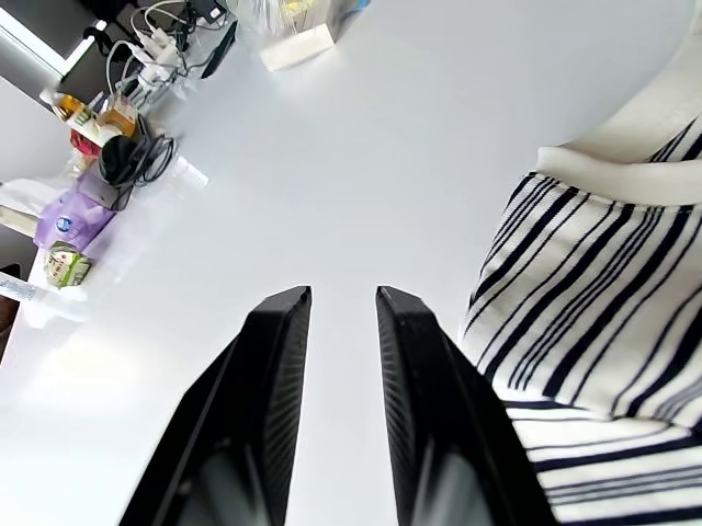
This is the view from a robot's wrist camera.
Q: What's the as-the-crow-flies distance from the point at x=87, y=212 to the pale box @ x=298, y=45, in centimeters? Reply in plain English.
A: 44.7 centimetres or so.
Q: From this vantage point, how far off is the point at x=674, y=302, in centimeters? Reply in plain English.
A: 10.5 centimetres, roughly.
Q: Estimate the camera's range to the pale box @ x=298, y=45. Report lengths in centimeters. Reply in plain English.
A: 37.0 centimetres from the camera.
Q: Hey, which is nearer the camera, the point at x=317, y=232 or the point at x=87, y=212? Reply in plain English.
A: the point at x=317, y=232
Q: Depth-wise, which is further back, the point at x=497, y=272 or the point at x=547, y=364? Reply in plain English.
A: The point at x=497, y=272 is farther.
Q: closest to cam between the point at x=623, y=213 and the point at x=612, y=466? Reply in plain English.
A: It looks like the point at x=612, y=466 is nearer.
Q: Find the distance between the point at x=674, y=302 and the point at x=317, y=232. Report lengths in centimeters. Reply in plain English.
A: Around 20.2 centimetres.
